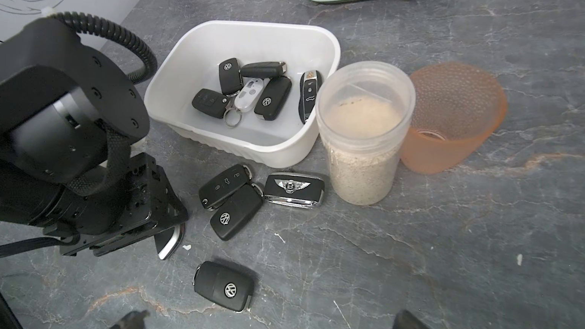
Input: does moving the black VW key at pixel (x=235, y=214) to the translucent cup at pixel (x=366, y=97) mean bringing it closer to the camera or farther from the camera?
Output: Closer.
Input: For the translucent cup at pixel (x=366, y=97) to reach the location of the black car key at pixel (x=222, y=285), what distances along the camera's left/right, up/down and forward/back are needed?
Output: Left: 11.5 cm, down: 15.6 cm and forward: 8.4 cm.
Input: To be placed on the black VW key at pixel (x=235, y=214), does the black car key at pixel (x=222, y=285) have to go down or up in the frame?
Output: Up.
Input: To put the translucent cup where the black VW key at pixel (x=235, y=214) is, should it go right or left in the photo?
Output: Left.
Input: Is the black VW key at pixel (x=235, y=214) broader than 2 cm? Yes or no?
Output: Yes.
